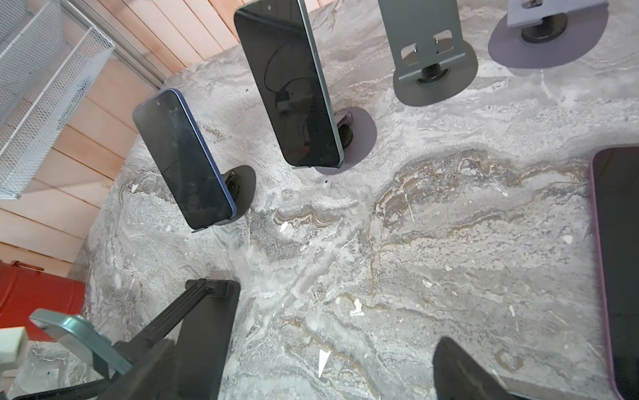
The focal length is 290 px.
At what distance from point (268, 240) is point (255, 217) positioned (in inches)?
1.61

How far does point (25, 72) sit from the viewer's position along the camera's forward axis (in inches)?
19.50

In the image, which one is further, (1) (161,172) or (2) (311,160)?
(1) (161,172)

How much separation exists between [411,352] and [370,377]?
0.04 meters

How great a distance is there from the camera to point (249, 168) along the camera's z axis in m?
0.40

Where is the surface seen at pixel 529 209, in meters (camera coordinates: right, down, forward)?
(0.156, 0.006, 0.224)

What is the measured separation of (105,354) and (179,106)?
21.7 centimetres

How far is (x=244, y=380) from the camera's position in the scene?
0.28m

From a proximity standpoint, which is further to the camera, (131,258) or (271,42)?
(131,258)

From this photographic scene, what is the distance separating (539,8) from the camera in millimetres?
232

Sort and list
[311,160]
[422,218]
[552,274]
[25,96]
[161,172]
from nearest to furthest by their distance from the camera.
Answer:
[552,274]
[422,218]
[311,160]
[161,172]
[25,96]

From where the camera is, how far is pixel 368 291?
10.09 inches

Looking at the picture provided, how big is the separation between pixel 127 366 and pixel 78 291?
1.214 feet

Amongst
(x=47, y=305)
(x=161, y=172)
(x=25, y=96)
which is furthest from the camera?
(x=25, y=96)

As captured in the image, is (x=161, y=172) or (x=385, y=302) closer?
(x=385, y=302)

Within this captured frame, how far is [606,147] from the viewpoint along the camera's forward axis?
21.7 cm

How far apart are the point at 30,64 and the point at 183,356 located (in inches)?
22.40

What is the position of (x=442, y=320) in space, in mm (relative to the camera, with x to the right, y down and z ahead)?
(90, 82, 222)

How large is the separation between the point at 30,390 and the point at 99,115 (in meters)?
0.51

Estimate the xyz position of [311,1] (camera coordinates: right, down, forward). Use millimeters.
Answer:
(-15, -329, 508)

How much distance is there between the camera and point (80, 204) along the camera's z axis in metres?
0.61

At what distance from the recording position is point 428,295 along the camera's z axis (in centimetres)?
23.3

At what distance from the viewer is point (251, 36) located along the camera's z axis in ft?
0.81
